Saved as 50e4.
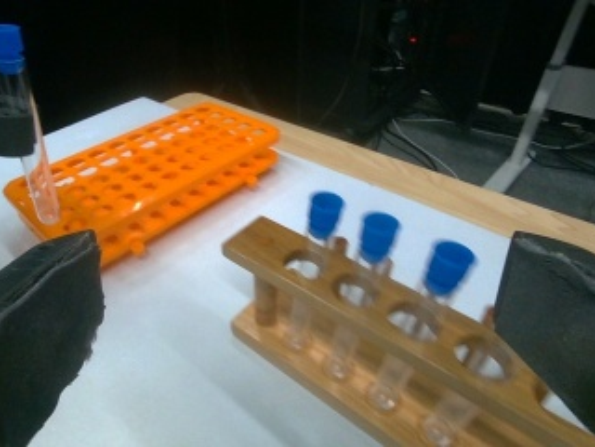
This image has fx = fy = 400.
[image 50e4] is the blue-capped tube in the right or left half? left
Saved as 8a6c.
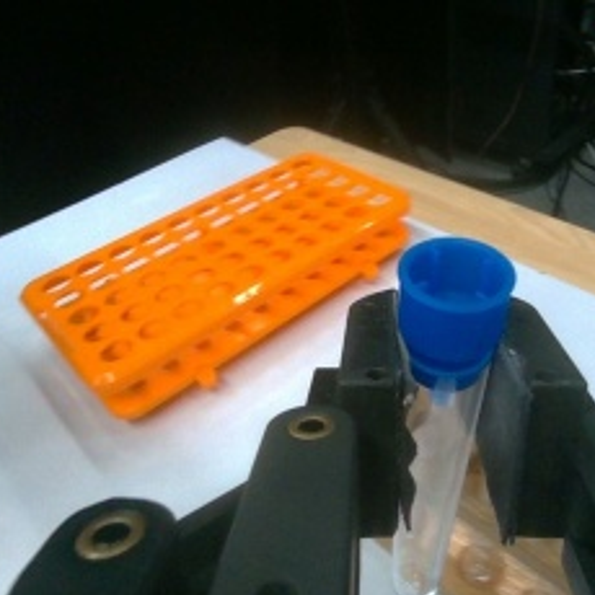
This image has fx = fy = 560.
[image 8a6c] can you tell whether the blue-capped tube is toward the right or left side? right
